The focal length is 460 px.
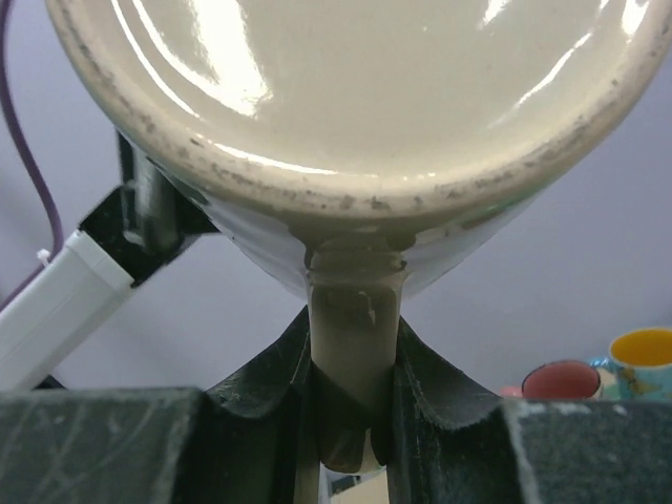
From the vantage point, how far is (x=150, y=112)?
6.3cm

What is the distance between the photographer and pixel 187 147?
6.2cm

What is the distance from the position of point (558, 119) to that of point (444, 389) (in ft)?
0.158

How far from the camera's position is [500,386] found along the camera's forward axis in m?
0.748

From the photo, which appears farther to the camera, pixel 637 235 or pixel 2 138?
pixel 637 235

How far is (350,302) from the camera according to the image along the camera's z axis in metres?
0.089

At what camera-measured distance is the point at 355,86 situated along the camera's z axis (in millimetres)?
67

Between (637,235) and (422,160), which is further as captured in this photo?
(637,235)

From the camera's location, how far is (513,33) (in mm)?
67

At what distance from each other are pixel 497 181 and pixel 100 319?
34.7 cm

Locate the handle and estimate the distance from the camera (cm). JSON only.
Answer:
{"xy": [353, 316], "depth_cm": 9.1}

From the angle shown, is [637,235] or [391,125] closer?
[391,125]

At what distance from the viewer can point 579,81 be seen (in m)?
0.064

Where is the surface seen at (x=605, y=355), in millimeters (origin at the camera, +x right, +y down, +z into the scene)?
(463, 178, 755)

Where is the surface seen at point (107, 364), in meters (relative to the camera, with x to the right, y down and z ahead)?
(-0.334, 0.166, 0.678)

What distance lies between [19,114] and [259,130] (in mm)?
688

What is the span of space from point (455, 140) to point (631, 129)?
777 millimetres

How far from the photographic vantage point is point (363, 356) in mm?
95
